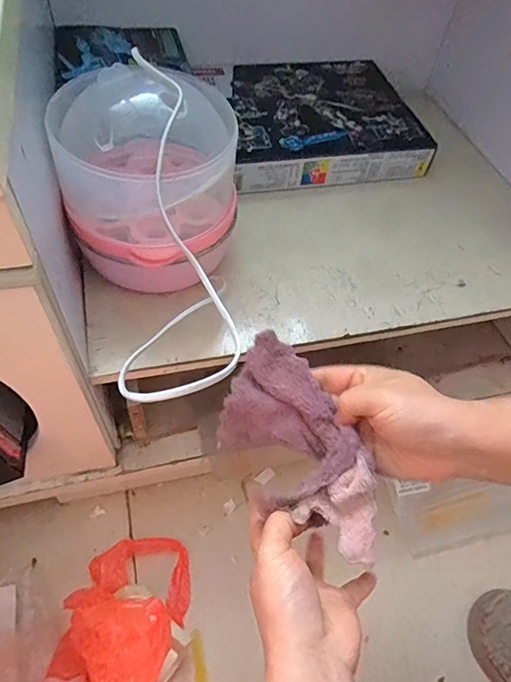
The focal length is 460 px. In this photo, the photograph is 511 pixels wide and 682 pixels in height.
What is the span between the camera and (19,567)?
1.637 ft

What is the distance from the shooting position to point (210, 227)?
1.333 feet

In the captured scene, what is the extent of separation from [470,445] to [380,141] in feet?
1.315

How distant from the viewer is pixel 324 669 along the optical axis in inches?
9.93

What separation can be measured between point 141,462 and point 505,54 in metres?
0.650

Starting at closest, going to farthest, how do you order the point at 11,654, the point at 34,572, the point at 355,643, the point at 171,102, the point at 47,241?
the point at 355,643 → the point at 171,102 → the point at 47,241 → the point at 11,654 → the point at 34,572

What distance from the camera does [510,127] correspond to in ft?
1.900

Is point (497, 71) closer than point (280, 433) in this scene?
No

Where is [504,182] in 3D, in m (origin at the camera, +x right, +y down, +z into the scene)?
(0.323, -0.205, 0.592)

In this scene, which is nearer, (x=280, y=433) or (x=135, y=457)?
(x=280, y=433)

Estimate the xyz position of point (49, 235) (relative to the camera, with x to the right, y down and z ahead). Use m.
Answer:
(-0.169, -0.087, 0.374)

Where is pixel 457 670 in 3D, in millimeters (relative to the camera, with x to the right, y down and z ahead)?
(218, 355, 493)

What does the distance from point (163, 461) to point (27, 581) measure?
19.7 cm

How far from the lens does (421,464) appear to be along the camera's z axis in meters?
0.316

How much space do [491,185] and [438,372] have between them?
24.8 centimetres

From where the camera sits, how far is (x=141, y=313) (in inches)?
16.86

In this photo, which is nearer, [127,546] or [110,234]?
[110,234]

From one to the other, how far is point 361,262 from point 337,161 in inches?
5.40

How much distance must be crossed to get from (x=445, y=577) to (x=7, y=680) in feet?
1.557

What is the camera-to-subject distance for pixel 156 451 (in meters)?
0.497

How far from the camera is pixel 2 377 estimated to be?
16.80 inches

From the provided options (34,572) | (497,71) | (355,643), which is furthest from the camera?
(497,71)

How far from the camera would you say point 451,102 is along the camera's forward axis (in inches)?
25.99
